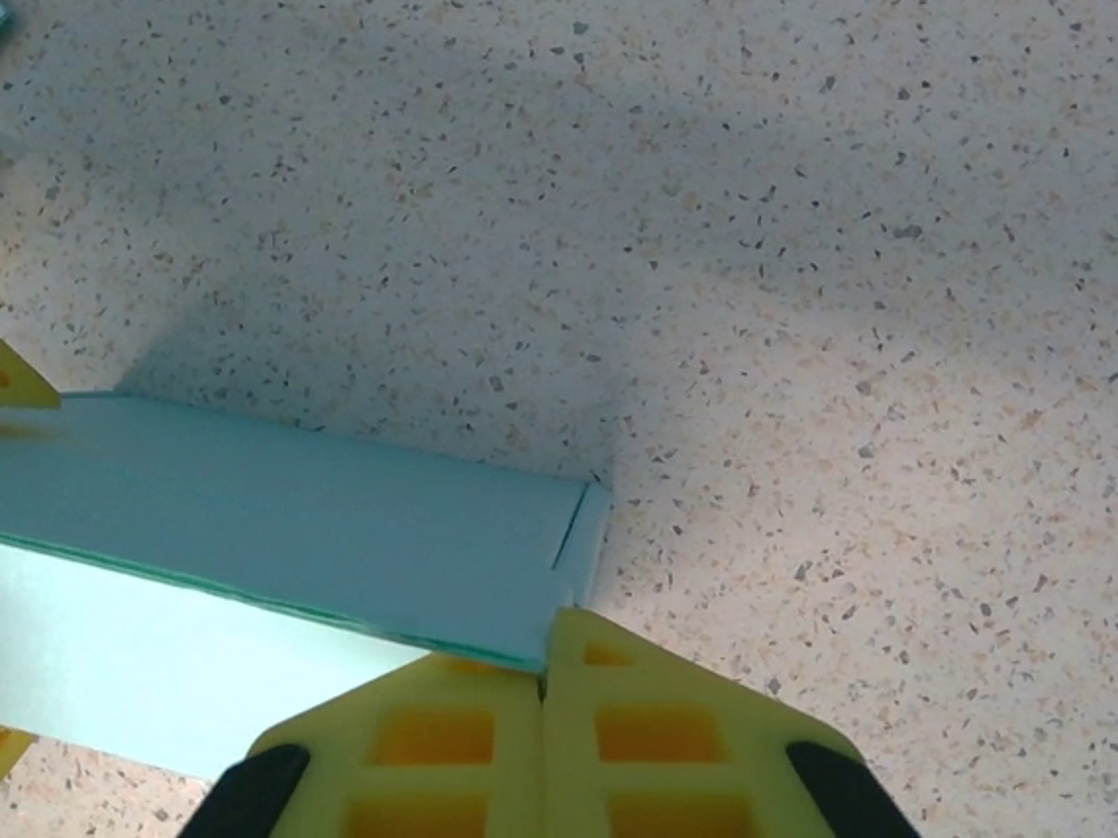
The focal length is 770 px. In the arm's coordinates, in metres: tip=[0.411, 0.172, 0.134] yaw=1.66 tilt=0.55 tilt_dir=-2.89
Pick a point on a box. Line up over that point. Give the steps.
Box: at (275, 515)
Spot straight below the gripper: (586, 536)
Gap right in the picture ≈ -0.044 m
Gap up in the picture ≈ 0.015 m
Picture right, in the arm's axes = (cos(yaw), sin(yaw)) = (cos(1.66), sin(1.66)) = (-0.089, 0.996)
Picture up, in the arm's axes = (-sin(yaw), cos(yaw)) = (-0.996, -0.089)
Move = gap right * picture right + gap up * picture up = -0.044 * (-0.089, 0.996) + 0.015 * (-0.996, -0.089) = (-0.011, -0.045) m
Target = tip + move = (0.411, 0.172) + (-0.011, -0.045) = (0.400, 0.127) m
Length of the move = sqrt((-0.011)^2 + (-0.045)^2) = 0.046 m
Lined up already (within 0.02 m)? 0.046 >= 0.02, so no
